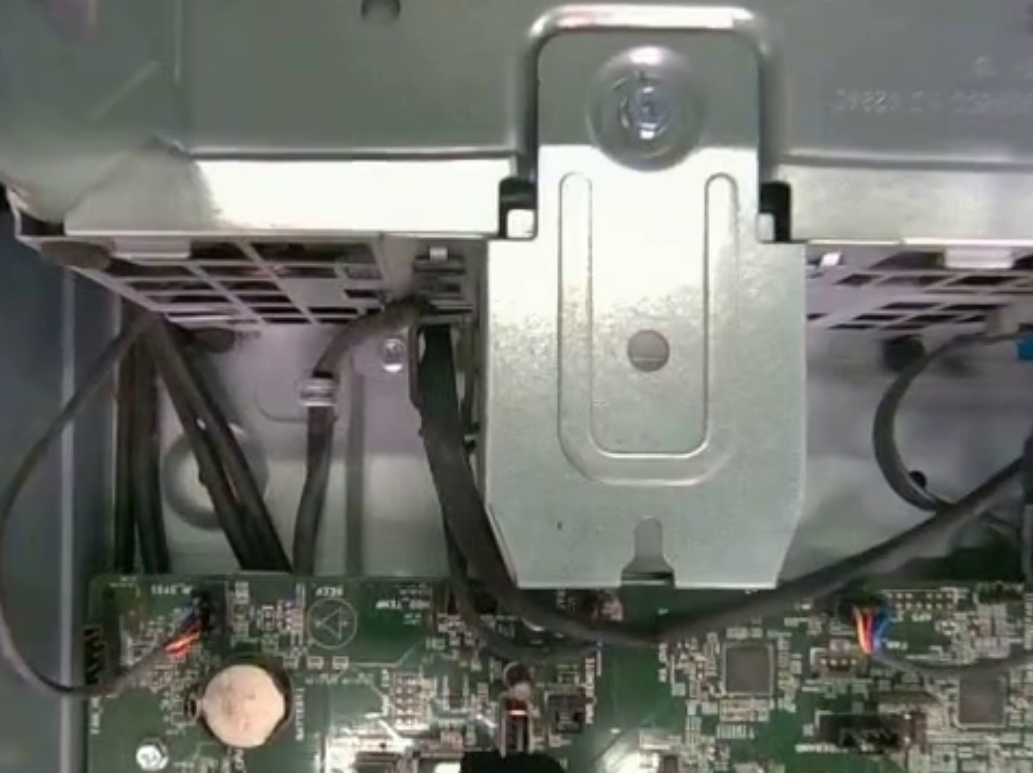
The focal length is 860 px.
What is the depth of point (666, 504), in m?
0.128
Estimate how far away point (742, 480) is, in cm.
12.8
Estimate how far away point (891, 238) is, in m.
0.132
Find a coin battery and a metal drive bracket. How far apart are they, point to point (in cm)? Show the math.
Coin battery: at (243, 702), depth ≈ 20.4 cm
Metal drive bracket: at (640, 301), depth ≈ 12.8 cm
Offset across the image ≈ 11.3 cm
Depth offset = 20.4 − 12.8 = 7.6 cm
Total distance = √(offset across the image² + depth offset²) = √(11.3² + 7.6²) = 13.6 cm
